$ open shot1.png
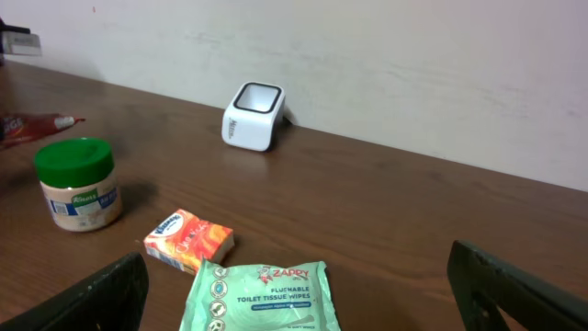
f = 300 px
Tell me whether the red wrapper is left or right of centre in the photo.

Left.

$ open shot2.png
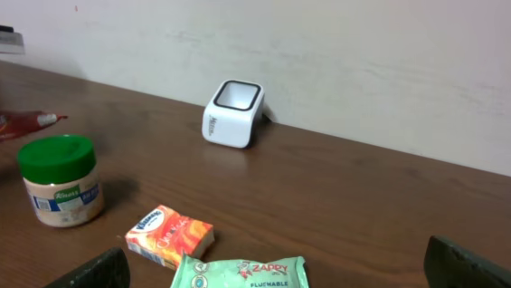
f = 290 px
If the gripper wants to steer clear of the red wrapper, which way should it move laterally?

Right.

